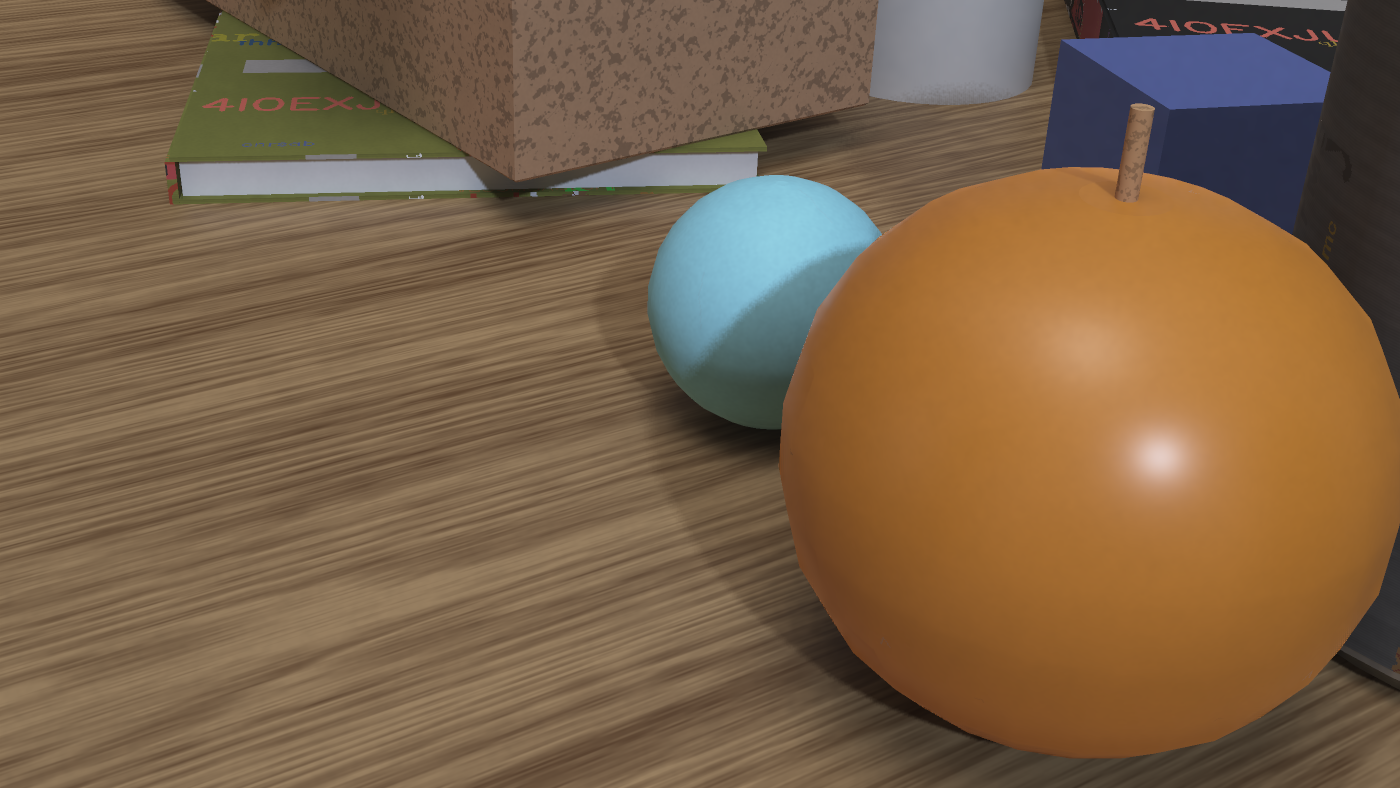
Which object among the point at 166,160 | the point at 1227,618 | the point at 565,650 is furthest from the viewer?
the point at 166,160

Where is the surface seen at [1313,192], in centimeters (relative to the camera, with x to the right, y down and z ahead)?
(7.8, -2.6, 20.1)

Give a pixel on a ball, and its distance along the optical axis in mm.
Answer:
[749, 289], 231 mm

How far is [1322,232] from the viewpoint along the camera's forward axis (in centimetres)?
19.7

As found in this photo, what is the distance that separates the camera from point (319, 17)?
0.37 metres

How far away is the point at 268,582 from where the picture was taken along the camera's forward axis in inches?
8.39

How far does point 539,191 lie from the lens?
339mm

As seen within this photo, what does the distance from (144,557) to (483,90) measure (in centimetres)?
13.4

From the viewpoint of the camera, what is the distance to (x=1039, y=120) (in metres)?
0.40

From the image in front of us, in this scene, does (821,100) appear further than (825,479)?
Yes

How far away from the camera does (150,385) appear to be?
0.851ft

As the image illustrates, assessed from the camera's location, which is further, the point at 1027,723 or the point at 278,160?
the point at 278,160

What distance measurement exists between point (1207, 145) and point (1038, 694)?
0.15m

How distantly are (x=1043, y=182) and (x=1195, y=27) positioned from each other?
0.25m

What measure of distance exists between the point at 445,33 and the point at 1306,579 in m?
0.22

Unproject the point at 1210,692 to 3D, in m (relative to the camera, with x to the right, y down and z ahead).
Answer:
(0.052, 0.030, 0.161)

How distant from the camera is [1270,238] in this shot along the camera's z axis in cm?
16.9

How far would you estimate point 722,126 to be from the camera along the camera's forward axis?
13.54 inches
